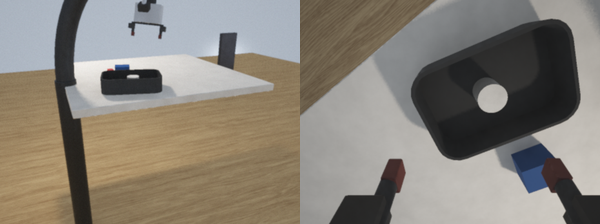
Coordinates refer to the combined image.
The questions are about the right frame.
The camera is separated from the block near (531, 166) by 13 in.
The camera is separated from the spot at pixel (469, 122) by 13 in.
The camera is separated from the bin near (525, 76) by 12 in.
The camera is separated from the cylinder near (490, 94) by 10 in.
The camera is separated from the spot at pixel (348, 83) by 11 in.
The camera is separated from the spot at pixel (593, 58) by 11 in.
